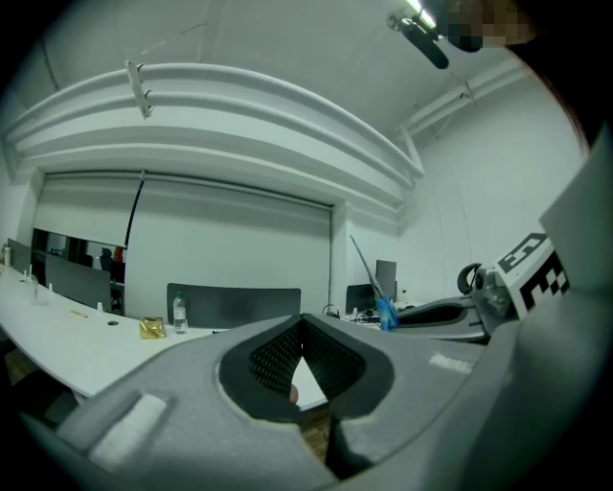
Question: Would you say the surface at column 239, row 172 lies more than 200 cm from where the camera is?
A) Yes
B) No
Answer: B)

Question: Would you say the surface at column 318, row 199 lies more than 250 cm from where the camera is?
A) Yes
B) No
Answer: B)

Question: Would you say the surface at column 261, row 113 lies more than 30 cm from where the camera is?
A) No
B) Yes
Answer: B)

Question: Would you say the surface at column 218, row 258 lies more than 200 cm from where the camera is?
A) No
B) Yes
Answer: A)

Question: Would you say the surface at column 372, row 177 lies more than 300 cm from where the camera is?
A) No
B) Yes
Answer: A)

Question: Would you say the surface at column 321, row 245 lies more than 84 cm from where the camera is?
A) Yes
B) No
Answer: A)

